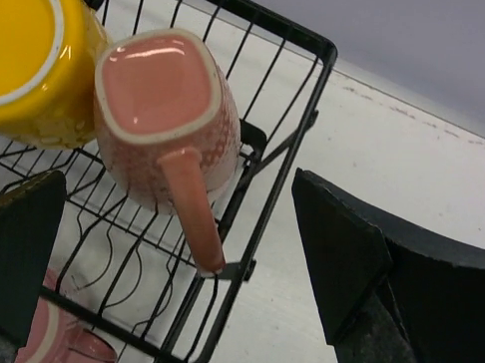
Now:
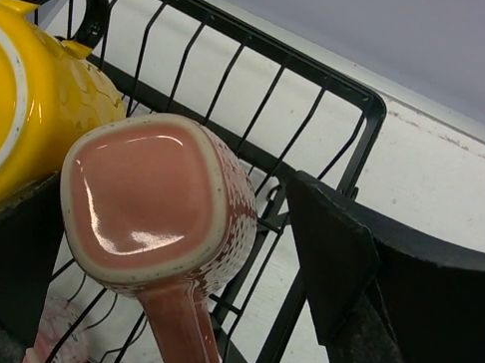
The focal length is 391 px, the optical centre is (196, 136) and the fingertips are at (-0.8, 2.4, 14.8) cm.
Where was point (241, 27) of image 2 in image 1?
out of view
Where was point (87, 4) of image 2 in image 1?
out of view
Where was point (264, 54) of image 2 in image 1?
[237, 14]
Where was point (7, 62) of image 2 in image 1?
[45, 0]
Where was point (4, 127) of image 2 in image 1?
[45, 48]
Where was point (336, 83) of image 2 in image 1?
[297, 33]
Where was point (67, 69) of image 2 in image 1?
[88, 11]
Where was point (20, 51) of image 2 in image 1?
out of view
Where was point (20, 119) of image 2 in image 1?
[58, 41]
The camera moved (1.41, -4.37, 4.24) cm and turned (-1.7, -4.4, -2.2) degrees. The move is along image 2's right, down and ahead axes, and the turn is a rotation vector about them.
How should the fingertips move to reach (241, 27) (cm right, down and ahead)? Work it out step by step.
Match in image 1: out of view, so can't triangulate
Depth ≈ 20.4 cm
Right of the camera = (x - centre x) * depth / focal length = (241 - 196) * 20.4 / 391 = 2.3 cm
Down from the camera = (y - centre y) * depth / focal length = (27 - 136) * 20.4 / 391 = -5.7 cm
Offset = (right, down, depth) - fingertips = (2.3, -5.7, 20.4) - (-0.8, 2.4, 14.8) = (3.1, -8.1, 5.6) cm
If I closed now, would that point be between the fingertips? no
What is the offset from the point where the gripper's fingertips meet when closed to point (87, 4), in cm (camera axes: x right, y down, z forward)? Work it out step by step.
Match in image 1: out of view, so can't triangulate
Depth ≈ 20.3 cm
Right of the camera = (x - centre x) * depth / focal length = (87 - 196) * 20.3 / 391 = -5.7 cm
Down from the camera = (y - centre y) * depth / focal length = (4 - 136) * 20.3 / 391 = -6.9 cm
Offset = (right, down, depth) - fingertips = (-5.7, -6.9, 20.3) - (-0.8, 2.4, 14.8) = (-4.9, -9.3, 5.5) cm
If I closed now, would that point be between the fingertips? no
